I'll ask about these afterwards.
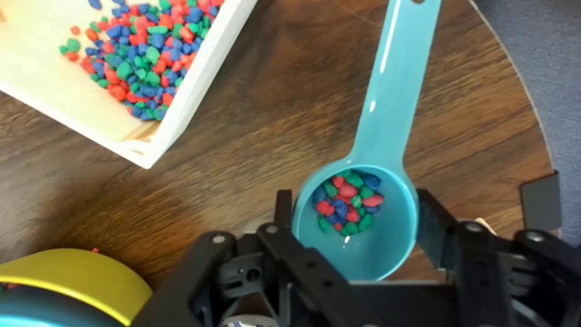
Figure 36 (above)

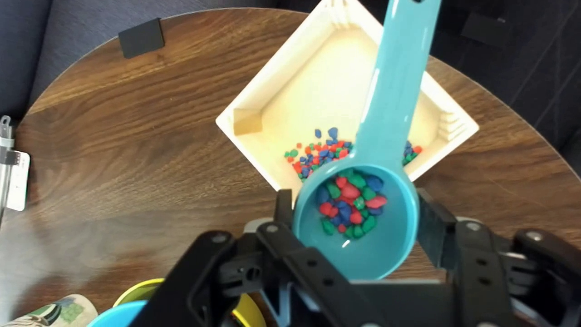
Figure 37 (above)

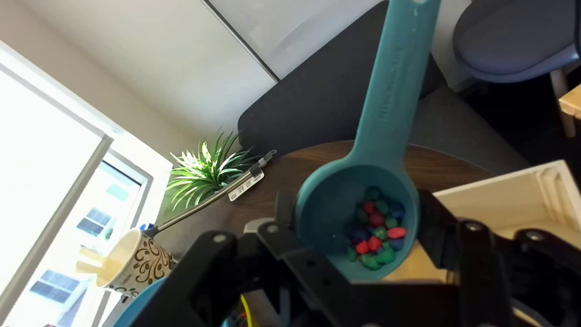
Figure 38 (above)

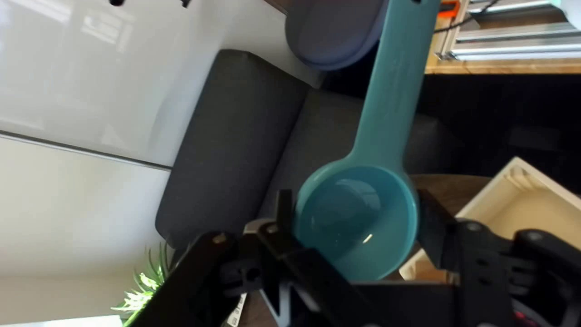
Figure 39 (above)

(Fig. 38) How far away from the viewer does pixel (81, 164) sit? approx. 135.1 cm
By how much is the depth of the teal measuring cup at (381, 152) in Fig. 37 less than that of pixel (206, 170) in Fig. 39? 145.2 cm
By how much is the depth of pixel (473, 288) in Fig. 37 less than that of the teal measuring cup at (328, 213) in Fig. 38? 7.9 cm
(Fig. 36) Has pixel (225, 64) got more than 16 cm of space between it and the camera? yes
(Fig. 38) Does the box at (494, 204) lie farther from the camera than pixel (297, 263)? yes
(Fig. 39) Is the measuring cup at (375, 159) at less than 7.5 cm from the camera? no
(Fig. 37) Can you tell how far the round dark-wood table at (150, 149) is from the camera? approx. 36.4 cm
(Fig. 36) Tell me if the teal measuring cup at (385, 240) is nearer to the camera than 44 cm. yes
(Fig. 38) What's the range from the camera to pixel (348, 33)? approx. 161.5 cm
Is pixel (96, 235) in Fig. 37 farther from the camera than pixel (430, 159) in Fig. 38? yes
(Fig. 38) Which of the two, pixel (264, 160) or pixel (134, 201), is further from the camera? pixel (134, 201)
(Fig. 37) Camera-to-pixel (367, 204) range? approx. 18.6 cm
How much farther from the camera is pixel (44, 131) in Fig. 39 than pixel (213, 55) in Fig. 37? 113.4 cm
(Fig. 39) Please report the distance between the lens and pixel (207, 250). approx. 10.8 cm
